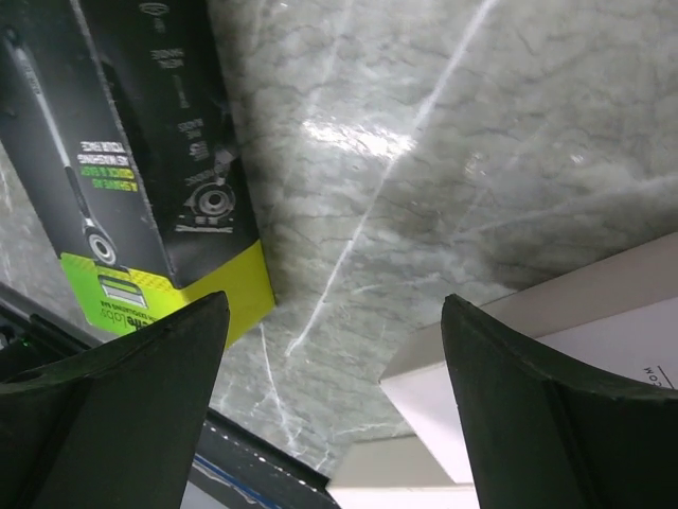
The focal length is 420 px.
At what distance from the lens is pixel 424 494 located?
0.186m

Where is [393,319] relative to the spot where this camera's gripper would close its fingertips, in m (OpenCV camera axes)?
(0.027, 0.013, 0.045)

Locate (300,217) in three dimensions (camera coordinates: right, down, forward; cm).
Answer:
(-2.2, -1.6, 19.5)

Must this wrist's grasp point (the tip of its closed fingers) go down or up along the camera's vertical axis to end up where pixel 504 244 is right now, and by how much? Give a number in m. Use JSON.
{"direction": "up", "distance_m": 0.021}

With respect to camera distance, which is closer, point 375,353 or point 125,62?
point 125,62

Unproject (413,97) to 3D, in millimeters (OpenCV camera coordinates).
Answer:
(23, -54, 144)

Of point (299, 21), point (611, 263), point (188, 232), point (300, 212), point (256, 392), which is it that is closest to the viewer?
point (611, 263)

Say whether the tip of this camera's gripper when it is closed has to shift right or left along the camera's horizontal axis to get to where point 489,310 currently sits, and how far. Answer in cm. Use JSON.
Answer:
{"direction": "right", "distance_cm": 6.0}

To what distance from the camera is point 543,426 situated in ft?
0.232

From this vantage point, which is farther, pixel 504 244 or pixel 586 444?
pixel 504 244

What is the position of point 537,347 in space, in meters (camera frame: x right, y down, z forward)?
(0.043, 0.021, 0.093)

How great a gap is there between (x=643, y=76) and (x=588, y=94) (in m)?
0.013

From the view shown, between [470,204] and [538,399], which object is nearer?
[538,399]

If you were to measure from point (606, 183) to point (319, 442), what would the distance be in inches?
9.17

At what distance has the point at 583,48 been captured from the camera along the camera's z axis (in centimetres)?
11.4

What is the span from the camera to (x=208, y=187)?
177 millimetres

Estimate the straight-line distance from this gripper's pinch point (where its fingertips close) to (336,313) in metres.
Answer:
0.064

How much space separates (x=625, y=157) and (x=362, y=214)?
94 mm

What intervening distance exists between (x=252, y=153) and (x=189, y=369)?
11.0 cm

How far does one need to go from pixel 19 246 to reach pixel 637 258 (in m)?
0.474

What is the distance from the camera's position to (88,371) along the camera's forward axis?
7.8 centimetres

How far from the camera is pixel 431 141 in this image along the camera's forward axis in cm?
14.8

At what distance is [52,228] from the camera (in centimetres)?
20.8

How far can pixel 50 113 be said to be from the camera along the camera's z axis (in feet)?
0.536

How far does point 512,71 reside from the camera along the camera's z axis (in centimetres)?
12.6

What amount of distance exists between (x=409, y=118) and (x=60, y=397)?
5.04 inches

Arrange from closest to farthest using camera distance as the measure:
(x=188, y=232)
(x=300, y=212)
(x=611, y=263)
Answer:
1. (x=611, y=263)
2. (x=188, y=232)
3. (x=300, y=212)
